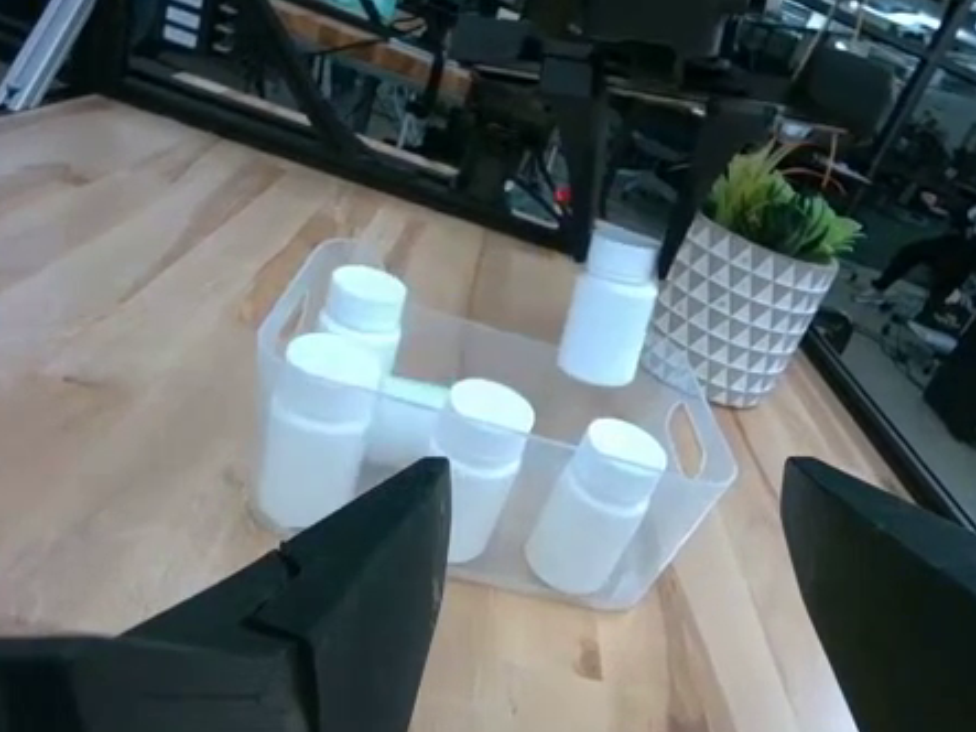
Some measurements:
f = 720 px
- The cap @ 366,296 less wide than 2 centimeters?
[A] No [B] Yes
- [A]
